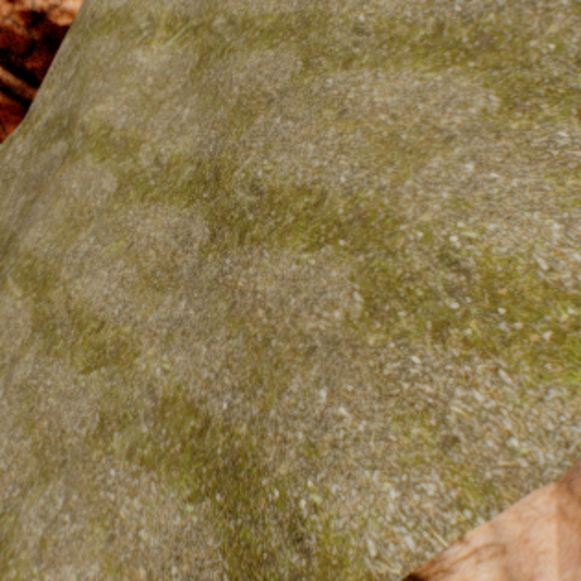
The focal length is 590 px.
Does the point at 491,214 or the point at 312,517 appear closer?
the point at 312,517

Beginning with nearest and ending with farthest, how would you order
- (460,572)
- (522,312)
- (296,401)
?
(460,572) → (522,312) → (296,401)

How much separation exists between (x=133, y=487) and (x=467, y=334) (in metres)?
4.42

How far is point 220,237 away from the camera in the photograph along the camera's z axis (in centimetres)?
852

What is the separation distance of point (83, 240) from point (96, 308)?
1793 mm

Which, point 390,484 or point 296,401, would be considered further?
point 296,401

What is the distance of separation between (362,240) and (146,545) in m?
4.28

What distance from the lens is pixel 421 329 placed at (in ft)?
20.2

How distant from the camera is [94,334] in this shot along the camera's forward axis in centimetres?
934

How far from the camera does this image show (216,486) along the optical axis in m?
6.77

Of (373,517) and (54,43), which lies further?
(54,43)

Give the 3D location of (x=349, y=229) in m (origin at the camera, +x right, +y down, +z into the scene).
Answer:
(0.66, -0.76, 7.08)

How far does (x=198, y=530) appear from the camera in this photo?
22.2 feet

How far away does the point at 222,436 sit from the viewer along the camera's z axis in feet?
22.8

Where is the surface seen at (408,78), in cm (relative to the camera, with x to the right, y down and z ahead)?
(158, -291, 796)

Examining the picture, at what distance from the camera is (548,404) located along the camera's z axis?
18.1 feet

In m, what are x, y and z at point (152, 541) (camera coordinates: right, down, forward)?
(-1.63, 2.82, 7.07)

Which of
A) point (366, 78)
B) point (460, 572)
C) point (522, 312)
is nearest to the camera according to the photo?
point (460, 572)

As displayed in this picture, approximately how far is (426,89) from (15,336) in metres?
8.31

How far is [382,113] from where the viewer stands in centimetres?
781

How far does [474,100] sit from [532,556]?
4961 mm

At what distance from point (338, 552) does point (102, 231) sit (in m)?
7.13

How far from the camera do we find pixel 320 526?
573 centimetres
